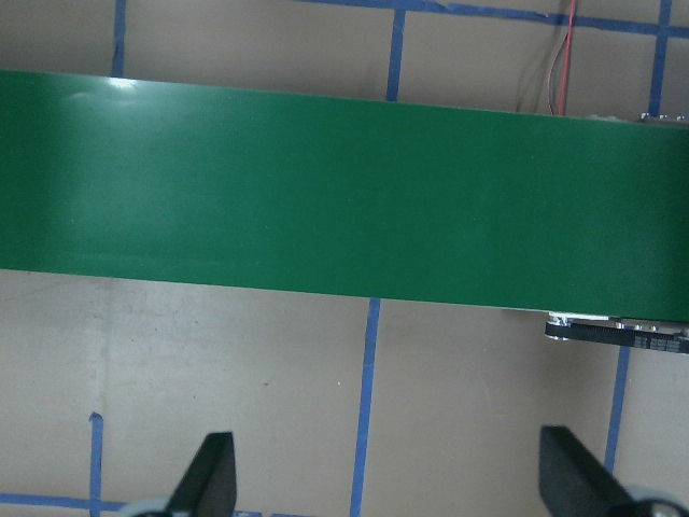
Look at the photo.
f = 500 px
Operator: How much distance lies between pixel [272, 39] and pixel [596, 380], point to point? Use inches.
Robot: About 16.8 inches.
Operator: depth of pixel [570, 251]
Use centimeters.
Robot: It's roughly 38.4 centimeters from the lens.
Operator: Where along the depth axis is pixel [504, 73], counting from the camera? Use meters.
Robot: The depth is 0.442 meters.
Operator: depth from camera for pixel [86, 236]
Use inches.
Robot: The depth is 15.0 inches.
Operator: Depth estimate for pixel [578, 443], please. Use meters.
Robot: Depth: 0.132 meters.
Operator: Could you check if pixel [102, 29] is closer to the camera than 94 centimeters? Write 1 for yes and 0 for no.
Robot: 1
